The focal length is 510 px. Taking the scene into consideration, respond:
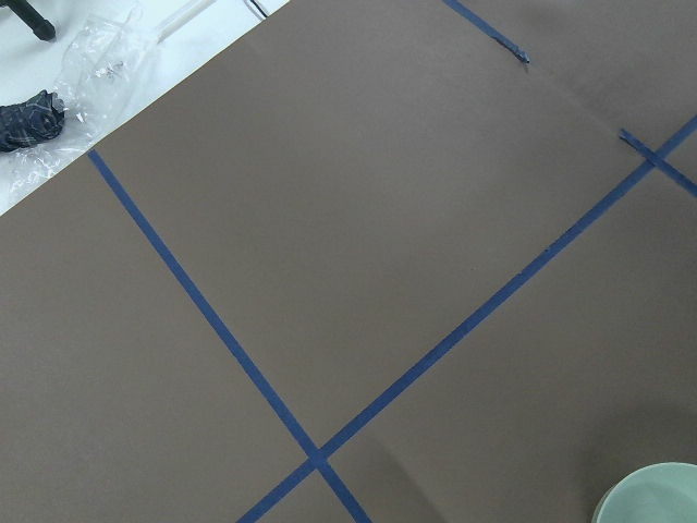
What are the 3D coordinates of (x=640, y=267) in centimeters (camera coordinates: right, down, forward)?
(24.9, 0.3, 43.1)

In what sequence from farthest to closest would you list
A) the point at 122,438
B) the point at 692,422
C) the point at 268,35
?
1. the point at 268,35
2. the point at 122,438
3. the point at 692,422

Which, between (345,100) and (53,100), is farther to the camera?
(53,100)

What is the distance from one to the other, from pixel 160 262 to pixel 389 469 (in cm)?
28.2

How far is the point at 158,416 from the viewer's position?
0.439 m

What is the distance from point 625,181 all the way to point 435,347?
9.07 inches

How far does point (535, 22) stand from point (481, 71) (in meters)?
0.081

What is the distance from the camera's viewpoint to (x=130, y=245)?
497 mm

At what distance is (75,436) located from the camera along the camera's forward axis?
442mm

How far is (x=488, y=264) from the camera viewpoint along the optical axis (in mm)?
448

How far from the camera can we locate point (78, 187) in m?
0.525

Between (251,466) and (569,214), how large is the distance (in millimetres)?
351

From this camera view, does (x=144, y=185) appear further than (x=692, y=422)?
Yes

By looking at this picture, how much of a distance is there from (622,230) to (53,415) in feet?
1.734

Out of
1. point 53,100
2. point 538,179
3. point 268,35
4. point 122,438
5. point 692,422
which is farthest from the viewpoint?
point 53,100

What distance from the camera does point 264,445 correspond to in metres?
0.421

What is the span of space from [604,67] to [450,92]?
152 millimetres

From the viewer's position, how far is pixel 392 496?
1.302ft

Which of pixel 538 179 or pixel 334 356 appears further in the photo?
pixel 538 179

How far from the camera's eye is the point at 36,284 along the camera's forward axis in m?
0.495

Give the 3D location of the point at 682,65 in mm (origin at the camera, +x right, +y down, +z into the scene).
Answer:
(322, -192, 487)

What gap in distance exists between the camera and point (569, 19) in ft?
1.704

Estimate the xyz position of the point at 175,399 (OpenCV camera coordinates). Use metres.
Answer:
(-0.151, 0.118, 0.442)
